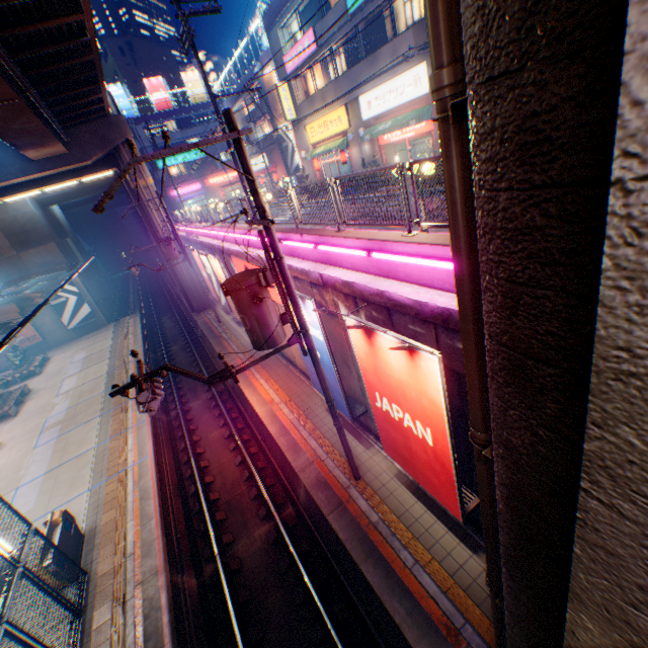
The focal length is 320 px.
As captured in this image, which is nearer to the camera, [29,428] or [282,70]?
[29,428]

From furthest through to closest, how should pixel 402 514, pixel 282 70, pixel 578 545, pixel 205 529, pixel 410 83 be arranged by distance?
pixel 282 70 → pixel 410 83 → pixel 205 529 → pixel 402 514 → pixel 578 545

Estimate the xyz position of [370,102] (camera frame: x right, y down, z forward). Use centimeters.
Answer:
(270, -1298, 1902)

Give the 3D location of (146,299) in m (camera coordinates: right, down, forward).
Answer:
(-25.50, -3.56, 46.50)

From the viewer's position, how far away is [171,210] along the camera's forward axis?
53.6 metres

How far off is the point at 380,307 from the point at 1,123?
18.4m

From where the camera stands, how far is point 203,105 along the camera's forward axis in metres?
52.2

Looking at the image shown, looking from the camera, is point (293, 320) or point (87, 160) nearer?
point (293, 320)

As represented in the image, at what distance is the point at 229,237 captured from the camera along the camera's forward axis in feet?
57.1

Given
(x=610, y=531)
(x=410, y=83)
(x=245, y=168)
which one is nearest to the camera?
(x=610, y=531)

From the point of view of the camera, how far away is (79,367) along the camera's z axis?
25625 mm

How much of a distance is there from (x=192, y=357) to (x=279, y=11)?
24619mm

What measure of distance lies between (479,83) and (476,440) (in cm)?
259

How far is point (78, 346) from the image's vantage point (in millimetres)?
30469

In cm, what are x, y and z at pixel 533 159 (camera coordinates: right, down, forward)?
(76, -60, 117)

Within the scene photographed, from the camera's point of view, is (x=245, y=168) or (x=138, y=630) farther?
(x=138, y=630)

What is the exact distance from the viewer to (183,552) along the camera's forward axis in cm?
1060

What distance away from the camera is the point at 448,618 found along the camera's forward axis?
6.67 metres

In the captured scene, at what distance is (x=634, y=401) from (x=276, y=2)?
1191 inches

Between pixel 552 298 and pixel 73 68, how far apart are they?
73.4 feet

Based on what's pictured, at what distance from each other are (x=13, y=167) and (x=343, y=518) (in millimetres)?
27948

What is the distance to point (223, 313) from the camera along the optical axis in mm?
27234

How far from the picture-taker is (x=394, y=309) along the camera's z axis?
6.25 meters
